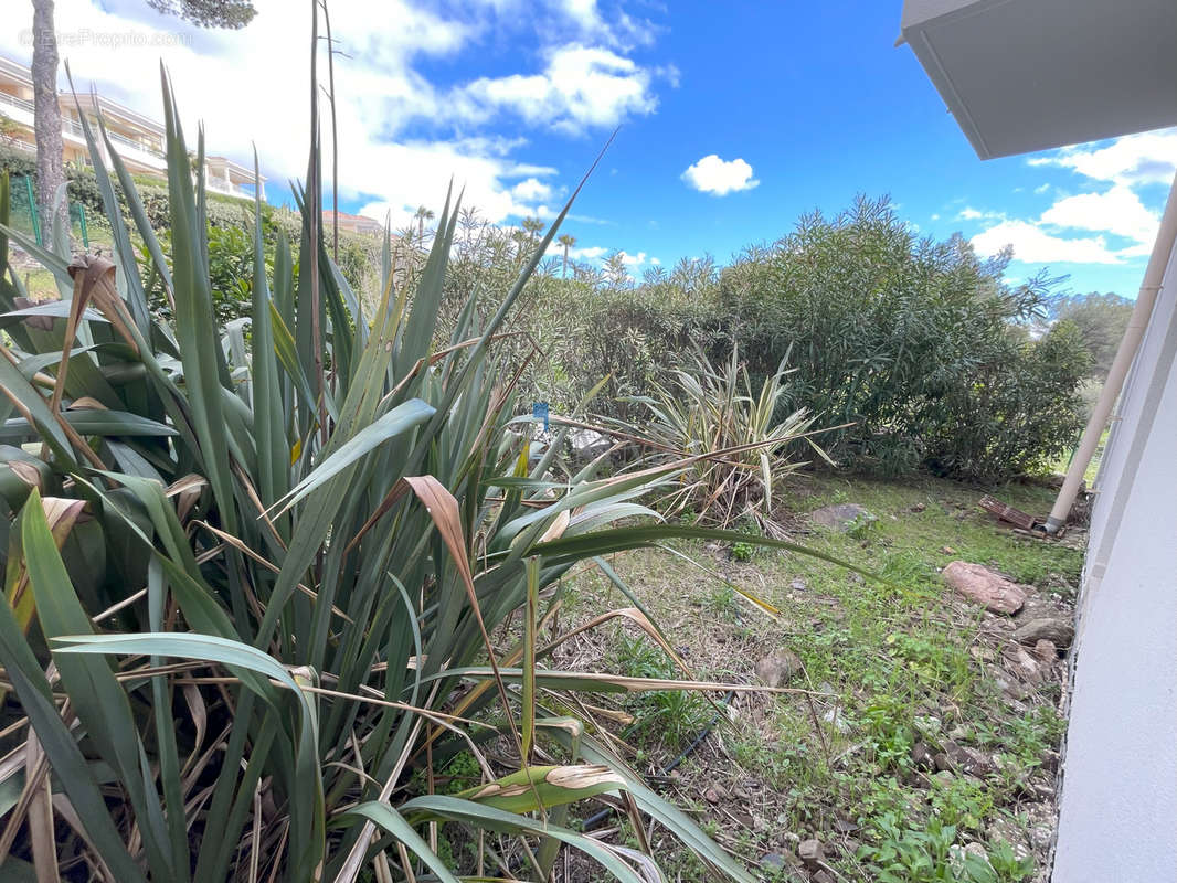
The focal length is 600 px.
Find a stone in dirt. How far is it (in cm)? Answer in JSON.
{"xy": [984, 586], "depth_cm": 244.8}
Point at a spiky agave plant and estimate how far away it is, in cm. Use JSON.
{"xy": [731, 429], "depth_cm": 331.7}
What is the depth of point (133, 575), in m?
1.133
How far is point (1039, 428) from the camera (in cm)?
394.2
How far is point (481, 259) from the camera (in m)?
3.308
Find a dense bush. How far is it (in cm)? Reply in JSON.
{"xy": [851, 346], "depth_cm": 379.5}
